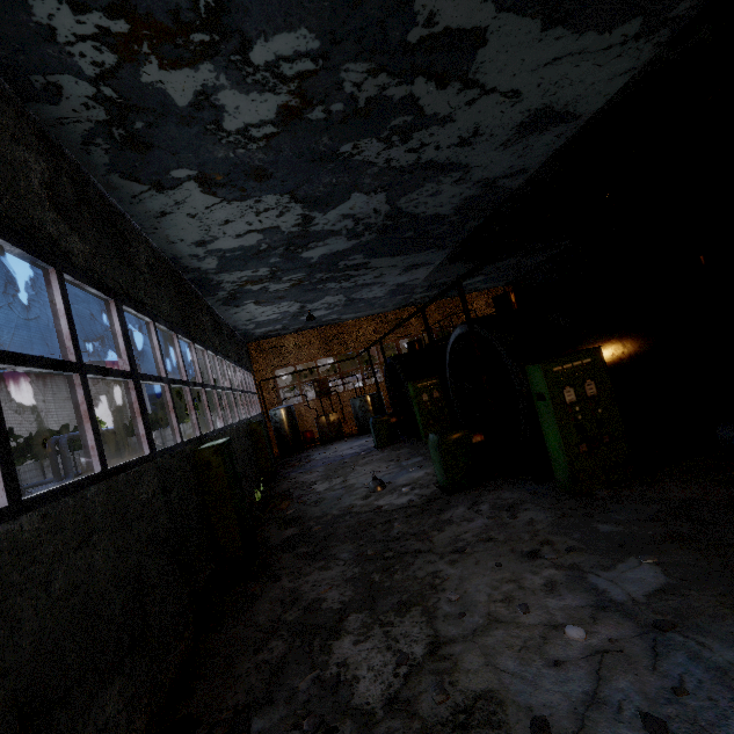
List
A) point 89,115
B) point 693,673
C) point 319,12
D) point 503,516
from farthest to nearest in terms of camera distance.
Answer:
1. point 503,516
2. point 89,115
3. point 319,12
4. point 693,673

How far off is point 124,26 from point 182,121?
4.30ft

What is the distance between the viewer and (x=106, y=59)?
12.9 feet

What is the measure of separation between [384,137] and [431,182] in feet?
7.70

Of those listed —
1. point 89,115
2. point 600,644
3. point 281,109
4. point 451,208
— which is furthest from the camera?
point 451,208

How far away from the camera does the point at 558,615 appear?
156 inches

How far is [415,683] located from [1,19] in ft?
23.7

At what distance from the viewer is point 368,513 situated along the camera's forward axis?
8.49m

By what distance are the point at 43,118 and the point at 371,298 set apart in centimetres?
1491

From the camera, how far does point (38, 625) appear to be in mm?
2613

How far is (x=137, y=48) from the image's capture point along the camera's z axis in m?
3.89

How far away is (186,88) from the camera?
4.51 meters

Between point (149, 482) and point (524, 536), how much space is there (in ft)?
17.9

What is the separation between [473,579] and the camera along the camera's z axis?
4.97 m

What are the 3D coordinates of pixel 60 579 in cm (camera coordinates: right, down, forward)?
(-242, 168, 293)

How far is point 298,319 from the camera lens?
62.9ft

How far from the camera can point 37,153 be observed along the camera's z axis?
417cm

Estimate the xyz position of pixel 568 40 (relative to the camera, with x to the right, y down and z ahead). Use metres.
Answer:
(2.88, -4.66, 5.30)

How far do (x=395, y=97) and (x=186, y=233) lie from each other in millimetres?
4991

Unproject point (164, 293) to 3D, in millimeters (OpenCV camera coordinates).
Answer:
(-4201, -1513, 7680)

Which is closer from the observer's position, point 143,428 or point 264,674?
point 264,674

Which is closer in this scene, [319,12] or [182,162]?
[319,12]

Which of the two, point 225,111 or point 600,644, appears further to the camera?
point 225,111
